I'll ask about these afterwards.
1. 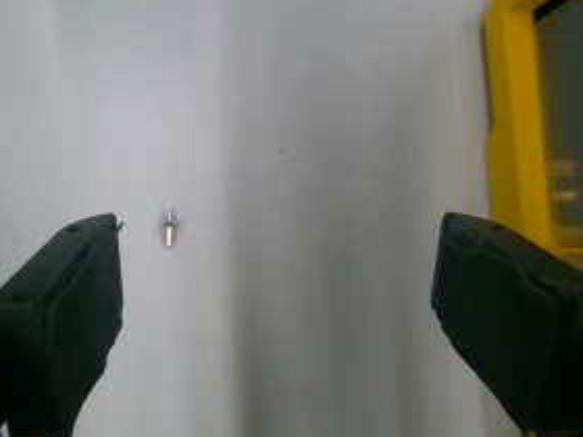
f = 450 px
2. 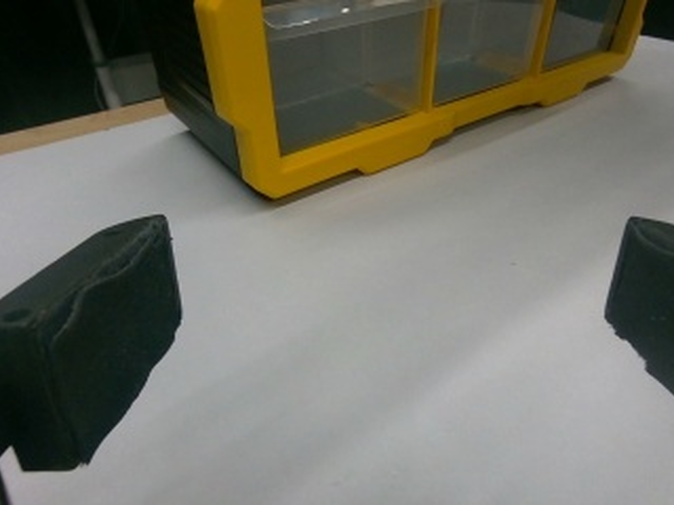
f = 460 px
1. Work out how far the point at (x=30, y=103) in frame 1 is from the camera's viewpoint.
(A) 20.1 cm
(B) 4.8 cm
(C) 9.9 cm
A
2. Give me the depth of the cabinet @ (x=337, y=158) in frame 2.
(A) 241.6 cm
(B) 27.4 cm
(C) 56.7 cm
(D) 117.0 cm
B
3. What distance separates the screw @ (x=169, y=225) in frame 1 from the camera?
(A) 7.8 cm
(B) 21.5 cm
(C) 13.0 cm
B
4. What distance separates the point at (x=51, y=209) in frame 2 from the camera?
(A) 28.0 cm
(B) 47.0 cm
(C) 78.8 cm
A
